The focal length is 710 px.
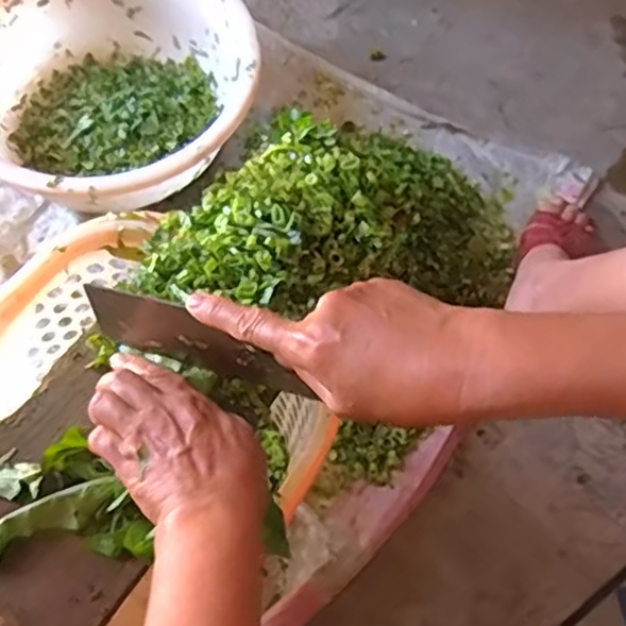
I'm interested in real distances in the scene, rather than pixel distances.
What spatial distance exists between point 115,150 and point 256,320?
1.769 feet

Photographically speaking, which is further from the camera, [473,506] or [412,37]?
[412,37]

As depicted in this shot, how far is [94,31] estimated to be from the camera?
949 millimetres

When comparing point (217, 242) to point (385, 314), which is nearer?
point (385, 314)

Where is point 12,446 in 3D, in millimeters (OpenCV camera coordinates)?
(-208, 93, 473)

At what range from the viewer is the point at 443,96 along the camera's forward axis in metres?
0.989

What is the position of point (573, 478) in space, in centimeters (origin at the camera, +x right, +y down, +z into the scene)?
(27.5, 17.7, 76.4)

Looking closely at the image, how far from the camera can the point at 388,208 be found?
588mm

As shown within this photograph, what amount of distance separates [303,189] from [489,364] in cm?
26.7

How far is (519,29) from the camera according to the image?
104.8cm

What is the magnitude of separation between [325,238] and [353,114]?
45.5 centimetres

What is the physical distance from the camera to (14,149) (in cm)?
89.0

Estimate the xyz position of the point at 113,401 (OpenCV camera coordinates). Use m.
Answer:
(-0.128, 0.057, 0.445)

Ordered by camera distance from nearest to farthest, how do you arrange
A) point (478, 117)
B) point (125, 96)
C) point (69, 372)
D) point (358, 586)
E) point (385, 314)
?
point (385, 314) → point (69, 372) → point (358, 586) → point (125, 96) → point (478, 117)

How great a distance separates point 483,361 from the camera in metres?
0.350

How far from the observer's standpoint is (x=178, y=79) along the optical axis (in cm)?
95.2

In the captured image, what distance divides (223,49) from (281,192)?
428 mm

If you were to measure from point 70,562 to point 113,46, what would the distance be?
744 millimetres

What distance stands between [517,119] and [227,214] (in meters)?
0.573

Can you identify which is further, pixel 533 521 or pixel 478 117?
pixel 478 117

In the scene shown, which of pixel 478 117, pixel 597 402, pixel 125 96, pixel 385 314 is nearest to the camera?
pixel 597 402

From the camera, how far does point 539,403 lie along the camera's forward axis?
339 millimetres

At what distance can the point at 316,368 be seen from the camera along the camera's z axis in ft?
1.208
